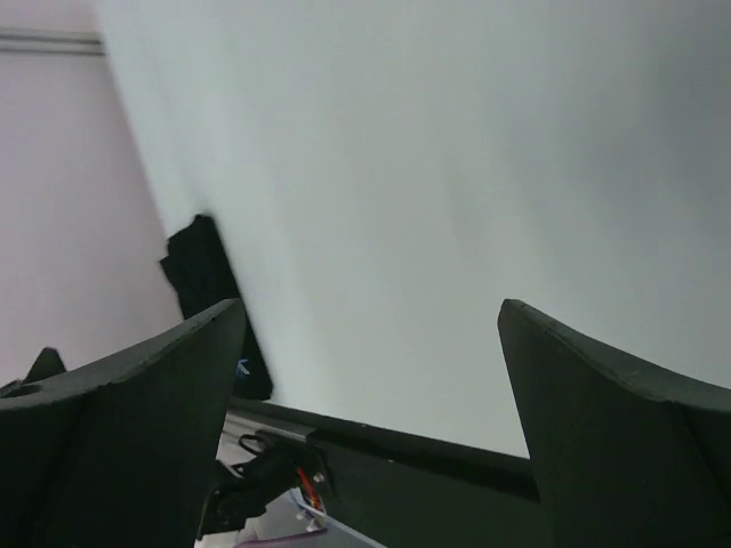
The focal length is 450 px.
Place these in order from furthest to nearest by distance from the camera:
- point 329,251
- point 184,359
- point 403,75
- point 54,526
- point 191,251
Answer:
point 191,251, point 329,251, point 403,75, point 184,359, point 54,526

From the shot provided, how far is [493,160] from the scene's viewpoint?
28.6 cm

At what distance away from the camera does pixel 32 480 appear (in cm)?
6.0

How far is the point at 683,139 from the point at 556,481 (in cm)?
18.8

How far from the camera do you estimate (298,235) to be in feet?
1.54

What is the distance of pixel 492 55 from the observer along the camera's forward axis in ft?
0.88

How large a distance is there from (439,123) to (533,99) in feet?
0.23

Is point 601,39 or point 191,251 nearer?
point 601,39

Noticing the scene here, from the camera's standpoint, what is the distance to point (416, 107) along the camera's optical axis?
1.050 feet

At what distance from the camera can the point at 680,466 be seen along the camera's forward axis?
0.209ft

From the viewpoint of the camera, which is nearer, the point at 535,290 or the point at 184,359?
the point at 184,359

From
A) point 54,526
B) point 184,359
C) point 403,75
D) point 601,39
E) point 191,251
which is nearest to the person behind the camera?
point 54,526

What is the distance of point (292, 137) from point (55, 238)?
0.57 metres

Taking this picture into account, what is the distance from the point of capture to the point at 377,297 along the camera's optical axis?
1.323ft

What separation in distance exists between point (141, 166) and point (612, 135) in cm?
87.4

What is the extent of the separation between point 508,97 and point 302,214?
0.811ft

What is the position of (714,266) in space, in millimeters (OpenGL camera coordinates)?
(167, 5, -214)

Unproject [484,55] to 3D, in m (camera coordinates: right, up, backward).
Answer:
(0.070, 0.137, -0.273)

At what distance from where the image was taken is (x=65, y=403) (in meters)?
0.07

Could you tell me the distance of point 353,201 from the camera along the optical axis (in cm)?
39.4

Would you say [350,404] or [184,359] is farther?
[350,404]

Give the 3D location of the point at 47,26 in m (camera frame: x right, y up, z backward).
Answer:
(-0.518, 0.401, -0.709)

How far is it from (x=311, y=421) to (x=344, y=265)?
23.6 centimetres
